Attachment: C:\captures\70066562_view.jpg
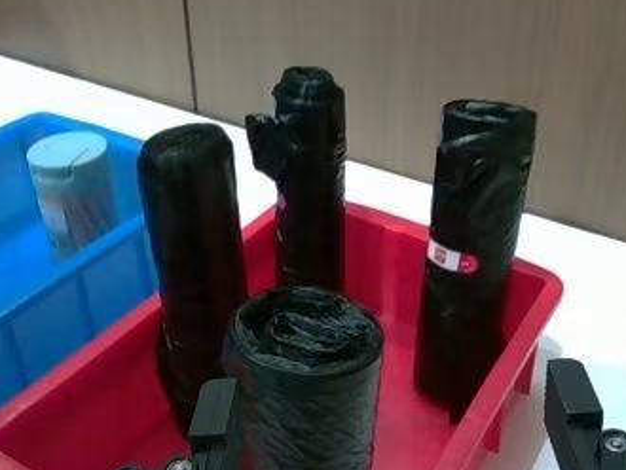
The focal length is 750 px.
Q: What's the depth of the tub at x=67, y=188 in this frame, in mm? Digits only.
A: 484
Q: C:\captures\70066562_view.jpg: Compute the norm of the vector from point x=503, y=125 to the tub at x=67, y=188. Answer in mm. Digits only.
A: 284
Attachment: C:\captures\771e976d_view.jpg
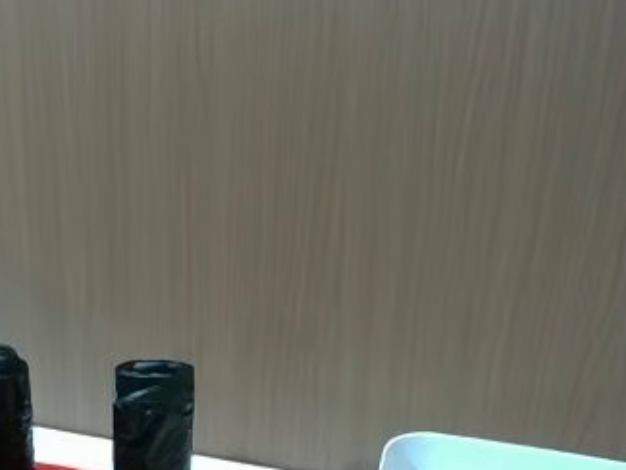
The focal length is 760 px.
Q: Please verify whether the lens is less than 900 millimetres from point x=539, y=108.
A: yes
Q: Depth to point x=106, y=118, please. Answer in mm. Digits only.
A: 586
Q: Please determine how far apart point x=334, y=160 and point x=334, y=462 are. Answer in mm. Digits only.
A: 252
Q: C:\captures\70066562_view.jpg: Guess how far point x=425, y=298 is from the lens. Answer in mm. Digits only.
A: 394
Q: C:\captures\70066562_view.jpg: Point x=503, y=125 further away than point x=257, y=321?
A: yes
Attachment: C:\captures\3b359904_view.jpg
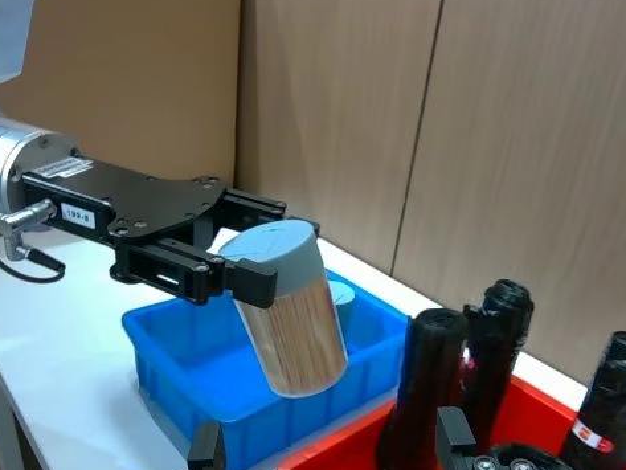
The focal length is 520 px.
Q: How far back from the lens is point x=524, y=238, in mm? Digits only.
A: 603
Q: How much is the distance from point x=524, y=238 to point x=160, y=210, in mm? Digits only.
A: 470
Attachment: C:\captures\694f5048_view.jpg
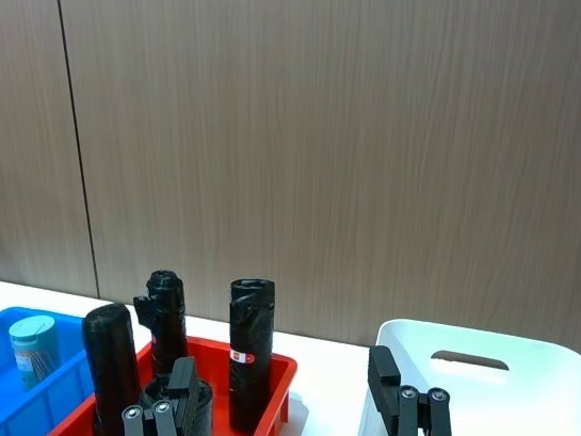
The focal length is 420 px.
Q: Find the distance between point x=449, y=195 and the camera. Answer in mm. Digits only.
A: 538
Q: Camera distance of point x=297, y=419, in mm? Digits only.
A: 474
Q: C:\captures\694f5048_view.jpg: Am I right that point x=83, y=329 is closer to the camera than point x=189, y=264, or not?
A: yes
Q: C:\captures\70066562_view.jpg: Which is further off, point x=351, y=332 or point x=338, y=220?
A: point x=338, y=220
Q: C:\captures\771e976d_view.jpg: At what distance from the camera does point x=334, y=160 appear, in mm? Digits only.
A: 568
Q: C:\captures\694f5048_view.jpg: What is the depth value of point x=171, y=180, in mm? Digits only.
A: 637
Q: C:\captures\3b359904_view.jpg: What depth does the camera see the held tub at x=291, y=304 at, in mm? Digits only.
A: 247
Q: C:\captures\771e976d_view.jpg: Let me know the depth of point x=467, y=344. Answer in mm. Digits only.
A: 589
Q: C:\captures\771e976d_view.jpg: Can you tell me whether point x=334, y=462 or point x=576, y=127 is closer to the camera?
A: point x=576, y=127
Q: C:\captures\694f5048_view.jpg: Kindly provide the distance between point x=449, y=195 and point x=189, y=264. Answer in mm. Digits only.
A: 400
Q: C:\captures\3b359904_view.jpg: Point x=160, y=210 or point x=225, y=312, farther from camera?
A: point x=225, y=312
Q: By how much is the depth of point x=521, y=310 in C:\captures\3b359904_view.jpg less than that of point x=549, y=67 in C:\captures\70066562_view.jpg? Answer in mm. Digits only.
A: 115
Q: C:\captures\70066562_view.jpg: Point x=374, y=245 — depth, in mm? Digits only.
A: 454
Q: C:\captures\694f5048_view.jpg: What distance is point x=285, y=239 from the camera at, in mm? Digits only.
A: 614
